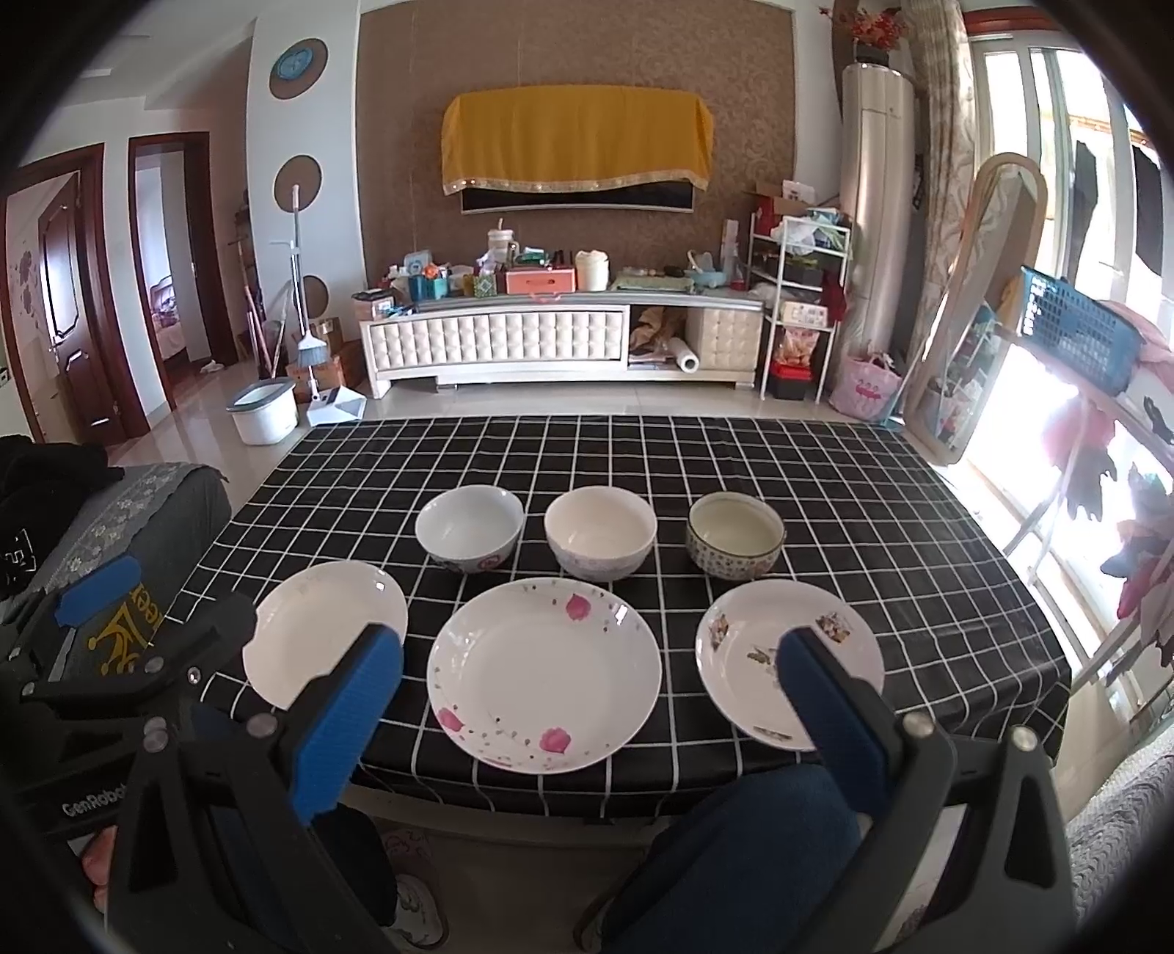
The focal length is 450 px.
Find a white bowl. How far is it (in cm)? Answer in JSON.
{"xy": [601, 531], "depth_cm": 48.4}
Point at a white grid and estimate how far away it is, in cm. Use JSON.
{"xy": [878, 531], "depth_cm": 51.2}
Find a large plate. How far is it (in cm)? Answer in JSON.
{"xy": [544, 674], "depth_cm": 36.0}
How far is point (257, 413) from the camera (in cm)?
144.8
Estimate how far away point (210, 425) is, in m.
1.803
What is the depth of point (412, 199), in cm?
165.8
